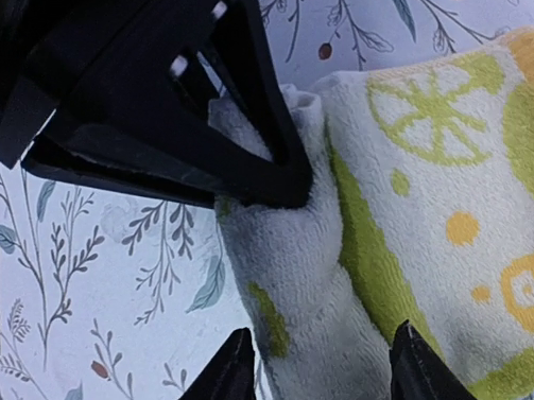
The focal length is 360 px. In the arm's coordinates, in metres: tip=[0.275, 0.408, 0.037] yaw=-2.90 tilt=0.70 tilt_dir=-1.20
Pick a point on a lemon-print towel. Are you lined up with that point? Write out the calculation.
Lemon-print towel: pixel (497, 229)
Where the gripper would land if it went straight down: (325, 338)
Error right in the image ≈ 0.059 m
Error up in the image ≈ 0.031 m
Image right, in the arm's axes = (cos(yaw), sin(yaw)) = (cos(-2.90), sin(-2.90)) = (-0.971, -0.239)
Image up, in the arm's axes = (-sin(yaw), cos(yaw)) = (0.239, -0.971)
Move = error right * image right + error up * image up = 0.059 * (-0.971, -0.239) + 0.031 * (0.239, -0.971) = (-0.050, -0.044) m
New position = tip + move = (0.275, 0.408) + (-0.050, -0.044) = (0.225, 0.364) m
Distance to move = sqrt((-0.050)^2 + (-0.044)^2) = 0.067 m
Lined up (within 0.02 m)? 0.067 >= 0.02, so no
